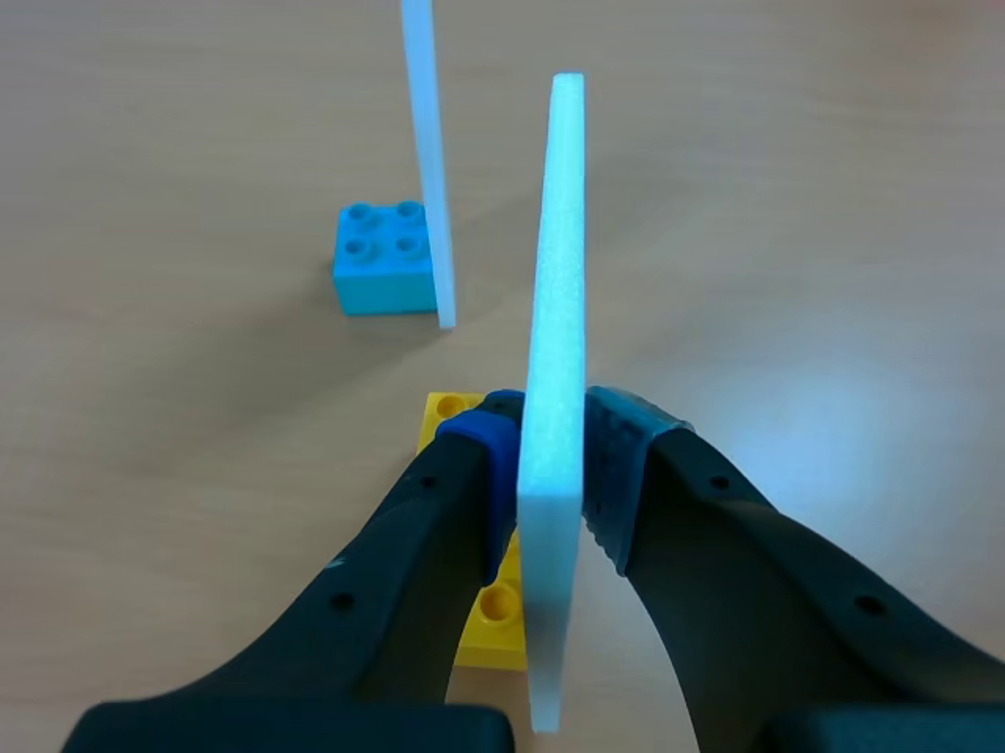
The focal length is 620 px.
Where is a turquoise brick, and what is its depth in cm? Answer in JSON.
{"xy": [382, 270], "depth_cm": 18.6}
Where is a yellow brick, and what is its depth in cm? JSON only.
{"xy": [493, 643], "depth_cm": 12.6}
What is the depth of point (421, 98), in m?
0.14
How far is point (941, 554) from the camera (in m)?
0.16
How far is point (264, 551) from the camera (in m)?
0.16
